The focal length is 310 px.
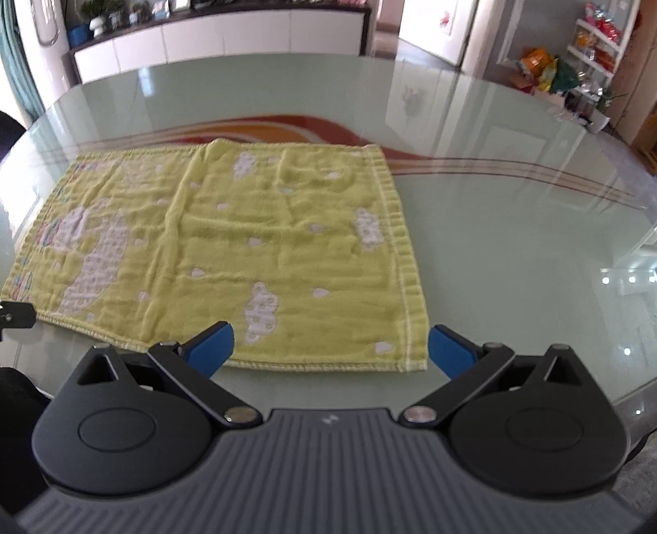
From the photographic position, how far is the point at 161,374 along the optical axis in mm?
71

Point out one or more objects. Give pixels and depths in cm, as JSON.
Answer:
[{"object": "white cabinet", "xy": [230, 32], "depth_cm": 126.8}]

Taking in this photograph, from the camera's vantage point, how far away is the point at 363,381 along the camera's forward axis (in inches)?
7.95

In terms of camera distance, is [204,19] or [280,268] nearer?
[280,268]

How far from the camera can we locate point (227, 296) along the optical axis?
0.23 metres

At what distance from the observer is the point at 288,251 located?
253mm

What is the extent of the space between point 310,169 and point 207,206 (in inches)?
4.48

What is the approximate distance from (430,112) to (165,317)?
1.491 feet

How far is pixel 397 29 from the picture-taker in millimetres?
2173

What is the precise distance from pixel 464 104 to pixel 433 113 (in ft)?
0.34

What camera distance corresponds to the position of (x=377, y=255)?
0.26m

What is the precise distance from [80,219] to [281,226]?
238 millimetres

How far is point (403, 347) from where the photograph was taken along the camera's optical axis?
21.3cm

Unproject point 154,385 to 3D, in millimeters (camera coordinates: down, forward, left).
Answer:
(38, 76, 56)

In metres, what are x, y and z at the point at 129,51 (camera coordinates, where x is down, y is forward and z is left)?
(-1.356, 1.258, 1.334)

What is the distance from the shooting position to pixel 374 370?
20.4cm

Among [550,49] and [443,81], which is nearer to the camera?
[443,81]

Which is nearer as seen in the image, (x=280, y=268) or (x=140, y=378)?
(x=140, y=378)
